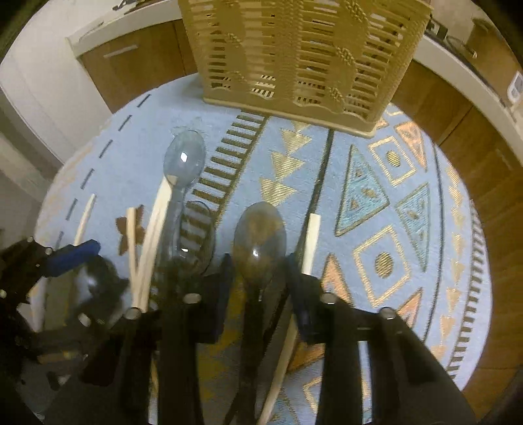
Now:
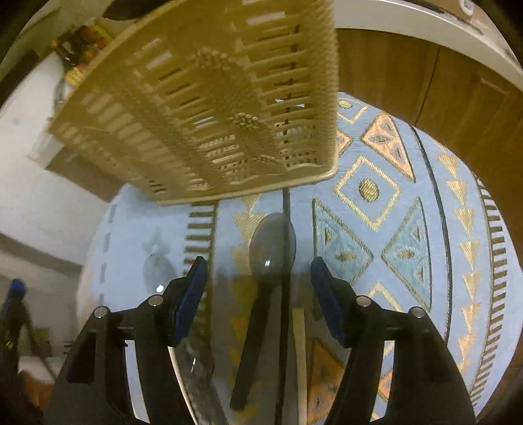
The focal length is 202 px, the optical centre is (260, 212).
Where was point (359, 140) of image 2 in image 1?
[392, 127]
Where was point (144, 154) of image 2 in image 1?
[247, 40]
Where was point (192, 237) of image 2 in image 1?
[234, 133]
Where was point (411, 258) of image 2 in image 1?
[416, 219]
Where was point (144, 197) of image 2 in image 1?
[189, 95]
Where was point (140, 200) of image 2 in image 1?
[183, 96]
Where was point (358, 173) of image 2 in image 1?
[387, 145]
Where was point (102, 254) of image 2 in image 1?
[113, 132]
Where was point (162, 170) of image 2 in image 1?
[247, 63]
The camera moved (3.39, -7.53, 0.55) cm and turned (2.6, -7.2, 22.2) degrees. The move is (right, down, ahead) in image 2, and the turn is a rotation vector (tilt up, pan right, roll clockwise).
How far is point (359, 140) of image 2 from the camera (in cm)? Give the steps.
Match in image 1: (392, 127)
Lens distortion: too large to triangulate
Estimated depth ≈ 15.5 cm
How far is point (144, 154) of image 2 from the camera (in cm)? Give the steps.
Match in image 1: (247, 40)
Lens distortion: too large to triangulate
Estimated depth ≈ 11.3 cm
